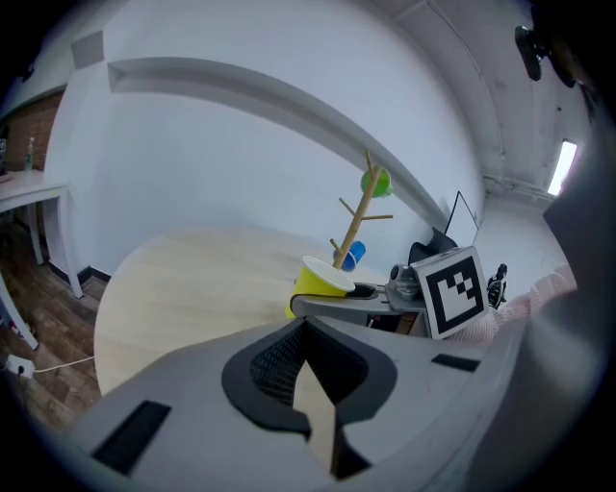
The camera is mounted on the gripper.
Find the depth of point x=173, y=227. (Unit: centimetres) 66.1 centimetres.
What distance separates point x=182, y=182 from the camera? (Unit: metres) 0.605 metres.
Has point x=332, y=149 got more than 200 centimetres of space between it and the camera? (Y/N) N.
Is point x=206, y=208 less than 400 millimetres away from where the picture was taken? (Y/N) N.
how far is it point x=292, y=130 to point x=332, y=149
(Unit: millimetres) 269 millimetres.
